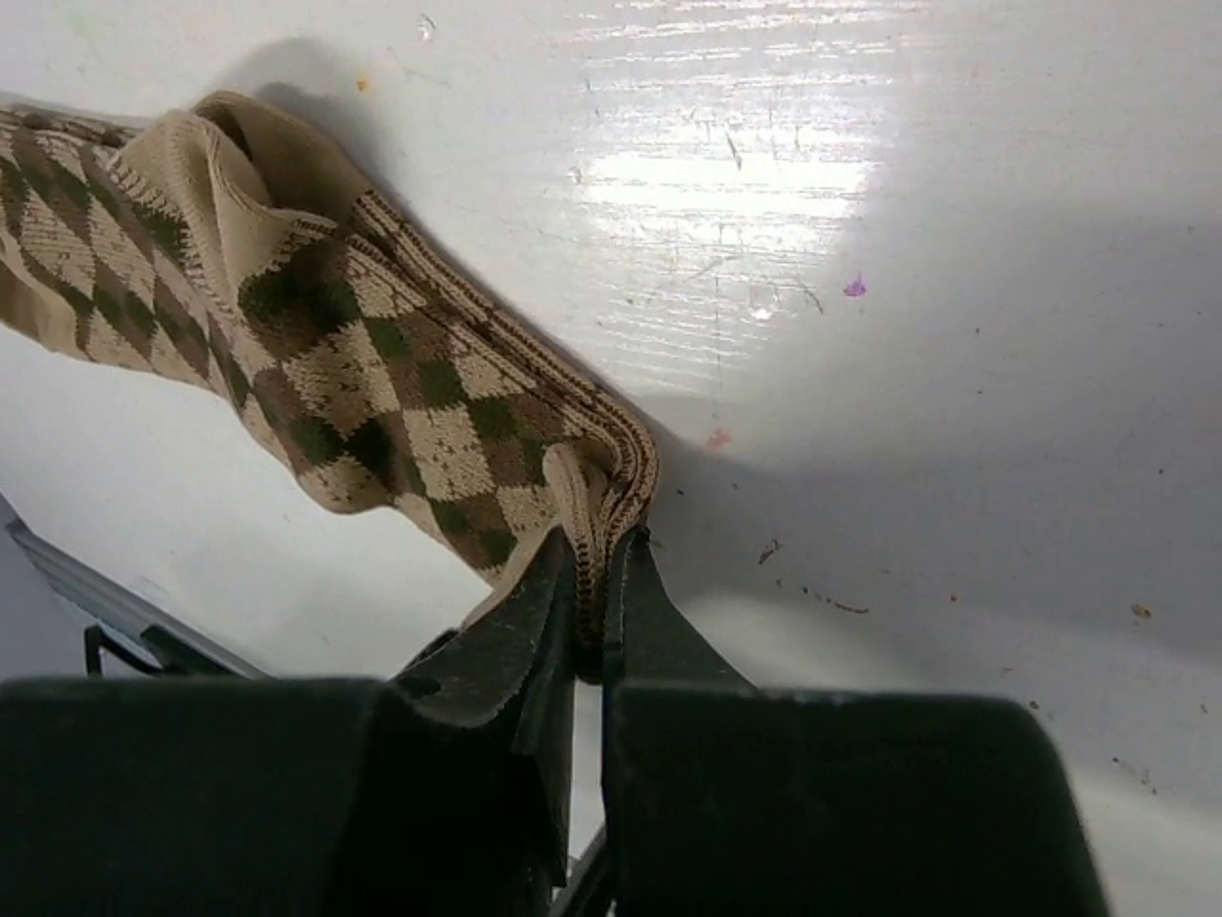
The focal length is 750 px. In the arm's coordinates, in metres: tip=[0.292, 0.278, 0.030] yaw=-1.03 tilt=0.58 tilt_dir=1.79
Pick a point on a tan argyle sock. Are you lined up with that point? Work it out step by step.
Tan argyle sock: pixel (214, 249)
Where the gripper would land: (647, 494)
Offset right in the image ~ -0.098 m
Offset up in the image ~ 0.041 m
Image right, in the arm's axes = (cos(yaw), sin(yaw)) = (cos(-1.03), sin(-1.03)) = (0.515, -0.857)
Image up, in the arm's axes = (-sin(yaw), cos(yaw)) = (0.857, 0.515)
Move = offset right * image right + offset up * image up = -0.098 * (0.515, -0.857) + 0.041 * (0.857, 0.515) = (-0.015, 0.105) m
Target = tip + move = (0.292, 0.278) + (-0.015, 0.105) = (0.277, 0.383) m
Length of the move = sqrt((-0.015)**2 + 0.105**2) = 0.106 m
Lined up (within 0.02 m)? 0.106 >= 0.02, so no
